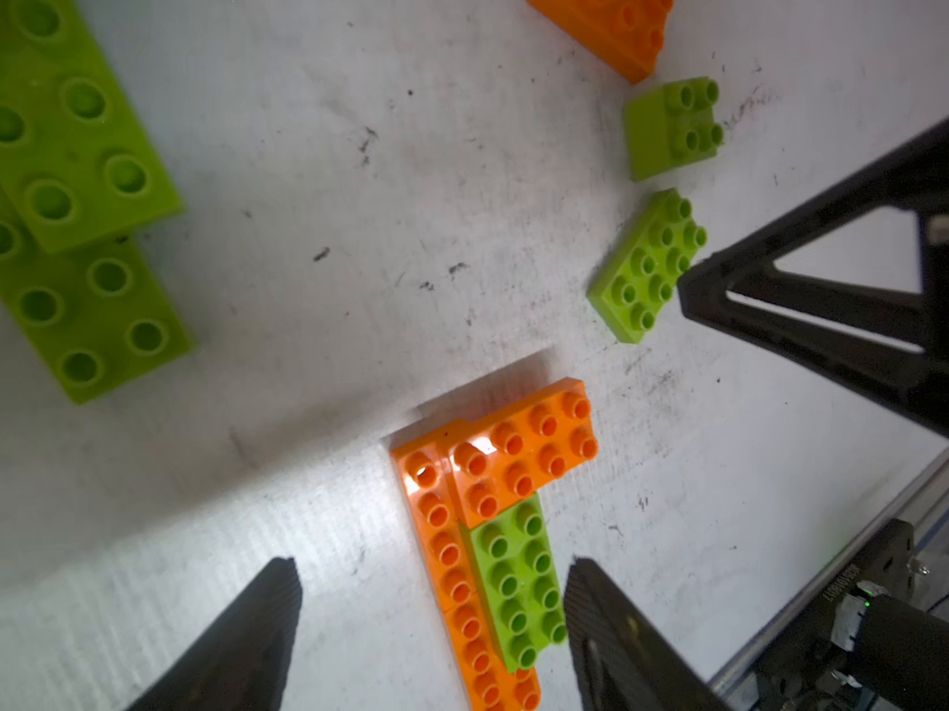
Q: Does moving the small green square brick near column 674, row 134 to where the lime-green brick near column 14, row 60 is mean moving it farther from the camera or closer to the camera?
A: closer
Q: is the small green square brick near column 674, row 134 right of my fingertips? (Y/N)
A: Y
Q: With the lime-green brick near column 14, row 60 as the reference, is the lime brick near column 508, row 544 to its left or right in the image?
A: right
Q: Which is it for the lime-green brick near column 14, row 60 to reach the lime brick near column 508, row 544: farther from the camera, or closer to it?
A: farther
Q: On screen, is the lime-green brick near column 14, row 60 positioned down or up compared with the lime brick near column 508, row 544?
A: up
